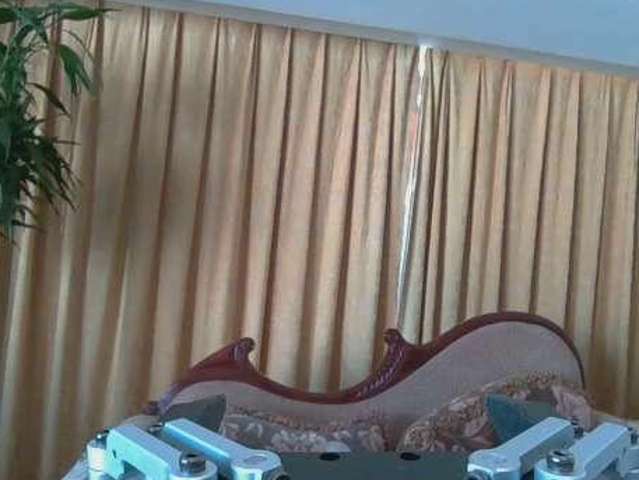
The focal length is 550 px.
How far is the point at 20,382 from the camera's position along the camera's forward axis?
244.7 cm

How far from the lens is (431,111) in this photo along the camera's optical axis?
9.180 feet

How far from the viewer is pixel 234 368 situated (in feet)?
6.694

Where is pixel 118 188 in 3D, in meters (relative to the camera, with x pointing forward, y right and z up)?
(2.593, -0.934, 0.237)

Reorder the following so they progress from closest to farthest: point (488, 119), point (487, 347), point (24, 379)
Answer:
point (487, 347) → point (24, 379) → point (488, 119)

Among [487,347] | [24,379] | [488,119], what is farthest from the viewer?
[488,119]

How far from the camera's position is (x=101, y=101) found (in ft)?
8.587

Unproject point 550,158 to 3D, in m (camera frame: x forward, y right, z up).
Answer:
(2.885, 1.205, 0.421)

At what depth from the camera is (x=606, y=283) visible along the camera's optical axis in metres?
2.852

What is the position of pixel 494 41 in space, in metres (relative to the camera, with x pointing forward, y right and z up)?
(2.524, 0.787, 0.891)

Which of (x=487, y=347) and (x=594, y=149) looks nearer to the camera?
(x=487, y=347)

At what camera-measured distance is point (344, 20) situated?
2470 millimetres

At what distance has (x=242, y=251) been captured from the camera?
263.4 cm

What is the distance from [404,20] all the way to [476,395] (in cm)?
158.1

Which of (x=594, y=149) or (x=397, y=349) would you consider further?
(x=594, y=149)

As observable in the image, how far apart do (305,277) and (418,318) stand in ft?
1.939

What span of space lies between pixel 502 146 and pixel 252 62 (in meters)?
1.321

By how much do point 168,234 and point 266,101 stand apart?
2.590ft

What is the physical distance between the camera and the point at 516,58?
2.881 metres

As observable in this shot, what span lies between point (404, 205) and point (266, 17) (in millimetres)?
1109

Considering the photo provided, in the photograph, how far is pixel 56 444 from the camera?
244.7 centimetres

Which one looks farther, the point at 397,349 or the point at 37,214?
the point at 37,214

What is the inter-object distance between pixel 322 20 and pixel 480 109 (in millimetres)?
911
